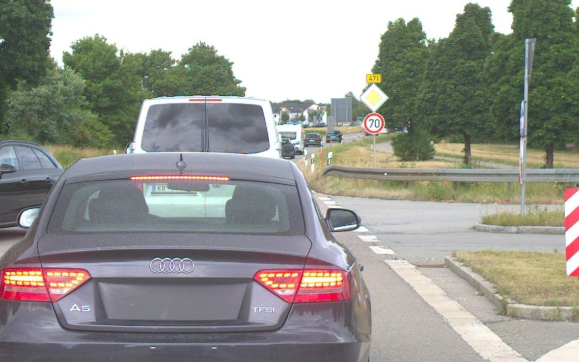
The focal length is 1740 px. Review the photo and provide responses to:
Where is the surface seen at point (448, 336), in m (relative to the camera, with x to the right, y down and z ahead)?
(1.19, 1.15, 13.10)

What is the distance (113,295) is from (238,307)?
0.53 metres

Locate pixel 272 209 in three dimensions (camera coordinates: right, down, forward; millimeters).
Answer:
(-78, 127, 7890)

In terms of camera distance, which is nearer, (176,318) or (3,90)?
(176,318)

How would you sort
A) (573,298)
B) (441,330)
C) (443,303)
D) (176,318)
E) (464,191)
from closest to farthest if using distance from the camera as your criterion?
(176,318) → (441,330) → (573,298) → (443,303) → (464,191)

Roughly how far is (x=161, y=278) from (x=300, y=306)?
60cm

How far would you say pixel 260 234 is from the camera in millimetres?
7891

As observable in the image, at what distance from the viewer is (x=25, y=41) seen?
74.1m

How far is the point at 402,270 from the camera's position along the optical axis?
19447 mm

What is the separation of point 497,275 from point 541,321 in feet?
9.88

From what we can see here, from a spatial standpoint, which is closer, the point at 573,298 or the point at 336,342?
the point at 336,342

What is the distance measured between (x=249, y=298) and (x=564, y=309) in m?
7.31

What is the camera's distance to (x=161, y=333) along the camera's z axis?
24.3 feet

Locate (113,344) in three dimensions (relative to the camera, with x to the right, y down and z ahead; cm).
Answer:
(-74, 69, 740)

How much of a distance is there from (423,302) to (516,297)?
4.09ft

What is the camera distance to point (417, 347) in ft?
40.8

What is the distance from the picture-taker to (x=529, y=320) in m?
14.2

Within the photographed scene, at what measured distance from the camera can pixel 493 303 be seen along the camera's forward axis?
602 inches

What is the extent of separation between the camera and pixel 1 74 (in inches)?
2903

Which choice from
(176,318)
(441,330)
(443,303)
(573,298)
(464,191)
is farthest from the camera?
(464,191)

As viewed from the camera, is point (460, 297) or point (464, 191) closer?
point (460, 297)

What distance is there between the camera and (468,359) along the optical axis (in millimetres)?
11800

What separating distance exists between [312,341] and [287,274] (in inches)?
12.6
